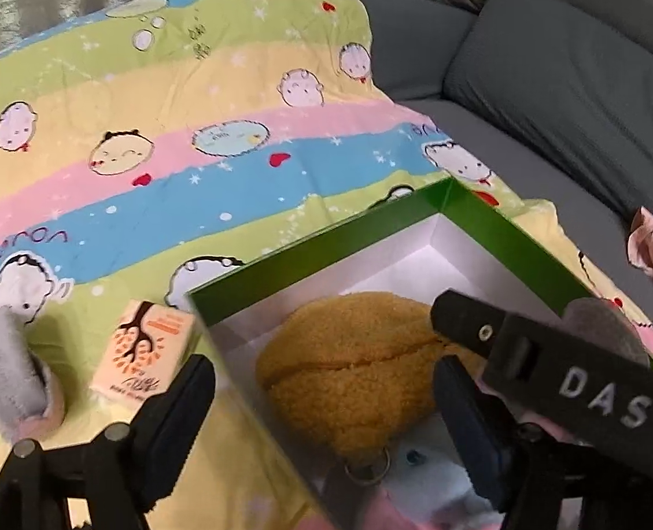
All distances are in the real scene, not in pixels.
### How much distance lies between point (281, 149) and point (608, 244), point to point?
My estimate is 18.8 inches.

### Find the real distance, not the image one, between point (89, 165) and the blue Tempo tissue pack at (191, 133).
This photo doesn't show any blue Tempo tissue pack.

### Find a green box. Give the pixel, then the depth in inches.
(511, 232), 8.7 inches

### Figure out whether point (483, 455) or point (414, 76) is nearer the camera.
Point (483, 455), I think.

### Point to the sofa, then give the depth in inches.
(586, 81), 18.3 inches

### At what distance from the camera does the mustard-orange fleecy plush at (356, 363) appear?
Depth: 6.0 inches.

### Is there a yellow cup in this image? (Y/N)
N

